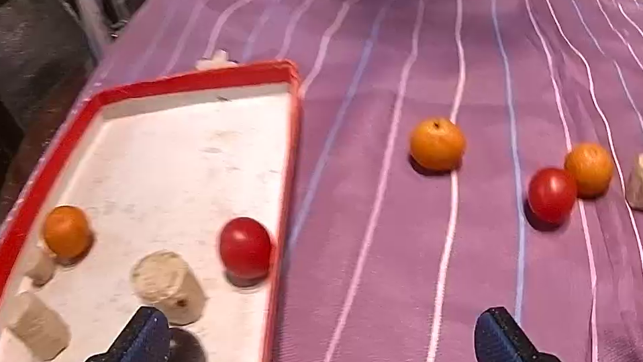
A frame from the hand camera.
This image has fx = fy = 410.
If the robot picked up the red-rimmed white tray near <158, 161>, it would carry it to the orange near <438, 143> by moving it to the right in the frame.
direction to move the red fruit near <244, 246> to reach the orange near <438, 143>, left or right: right
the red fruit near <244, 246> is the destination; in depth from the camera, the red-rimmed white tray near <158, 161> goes closer
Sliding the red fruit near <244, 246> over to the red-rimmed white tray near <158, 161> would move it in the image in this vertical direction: up.
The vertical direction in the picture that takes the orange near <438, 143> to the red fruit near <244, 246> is down.
